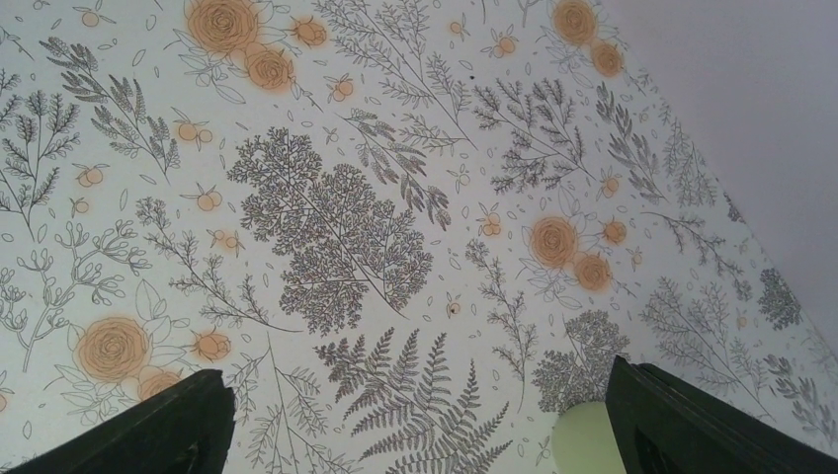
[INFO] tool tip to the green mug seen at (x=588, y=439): 0.229 metres.
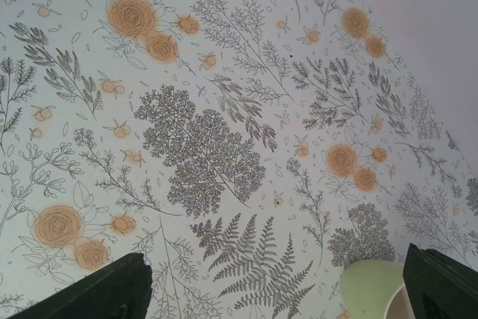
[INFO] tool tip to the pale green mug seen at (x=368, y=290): 0.224 metres.
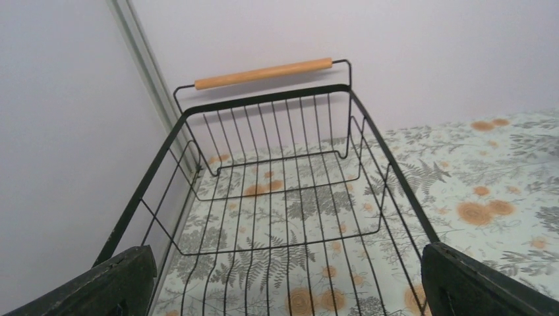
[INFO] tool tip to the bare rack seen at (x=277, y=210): 0.408 metres.
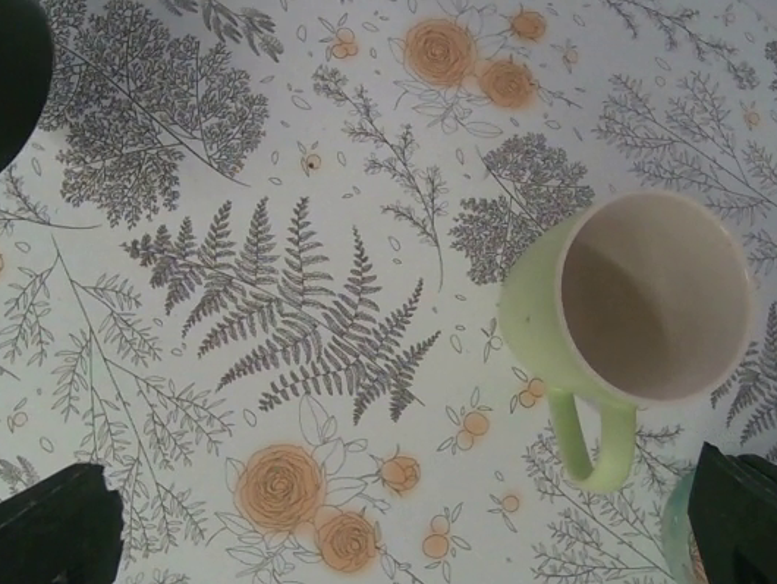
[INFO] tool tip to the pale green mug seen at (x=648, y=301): 0.229 metres.
